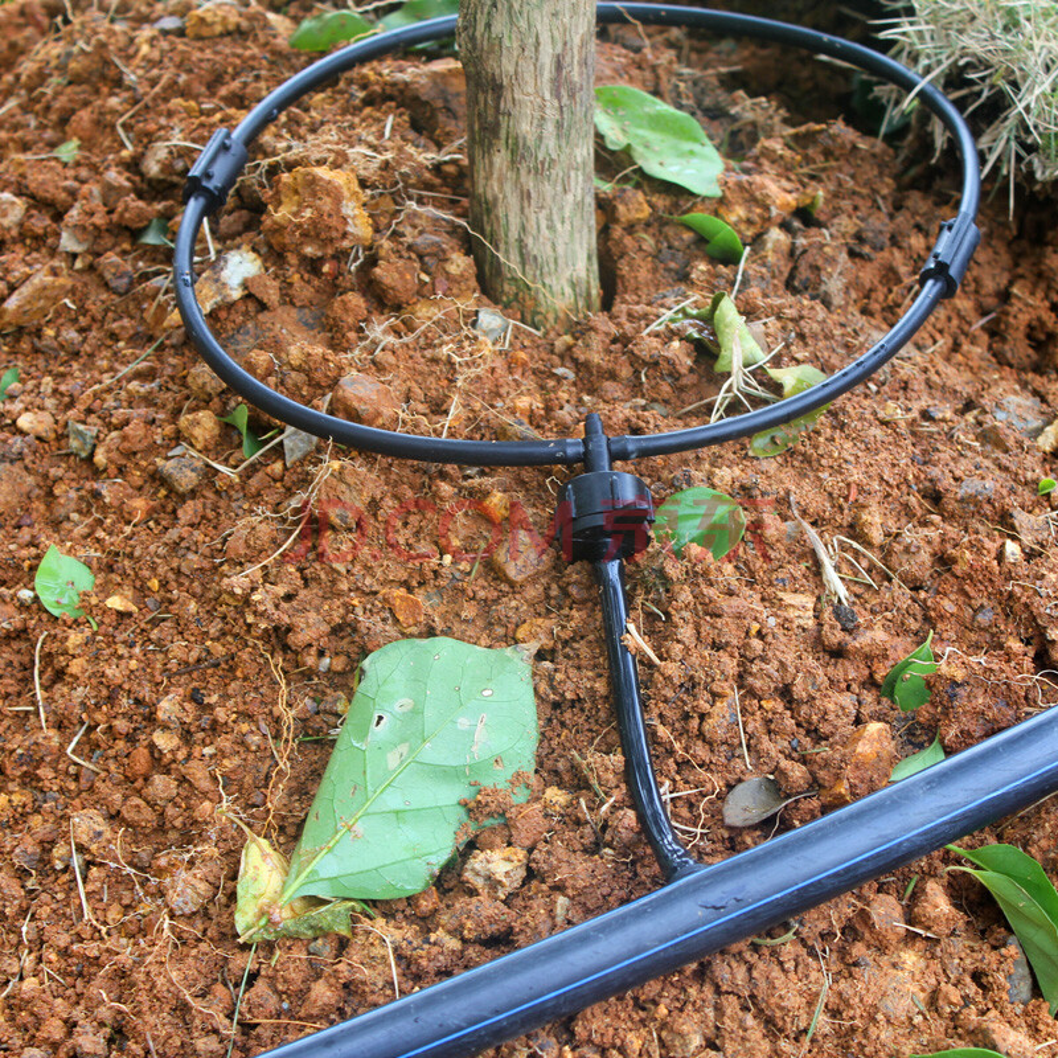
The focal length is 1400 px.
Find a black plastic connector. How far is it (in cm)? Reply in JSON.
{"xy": [603, 516], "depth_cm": 40.7}
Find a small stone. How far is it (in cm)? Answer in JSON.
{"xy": [316, 213], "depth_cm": 47.3}
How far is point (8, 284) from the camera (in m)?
0.512
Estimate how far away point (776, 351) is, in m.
0.469
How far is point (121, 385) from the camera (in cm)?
48.3
